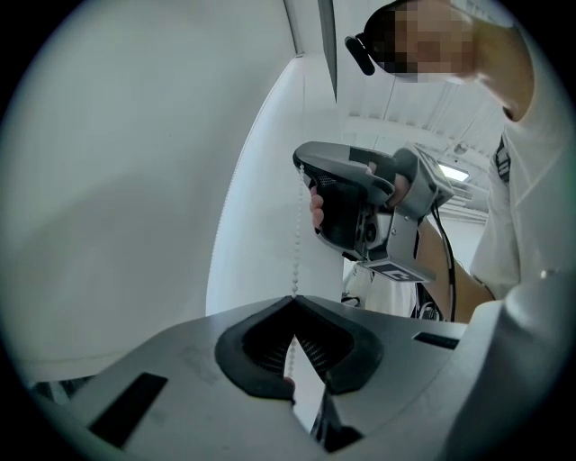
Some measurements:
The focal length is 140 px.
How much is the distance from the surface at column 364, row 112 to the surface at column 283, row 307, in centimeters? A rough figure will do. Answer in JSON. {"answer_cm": 184}
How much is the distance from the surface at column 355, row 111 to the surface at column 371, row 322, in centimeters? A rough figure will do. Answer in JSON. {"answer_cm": 181}
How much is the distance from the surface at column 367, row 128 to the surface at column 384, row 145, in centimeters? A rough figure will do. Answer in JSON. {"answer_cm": 47}
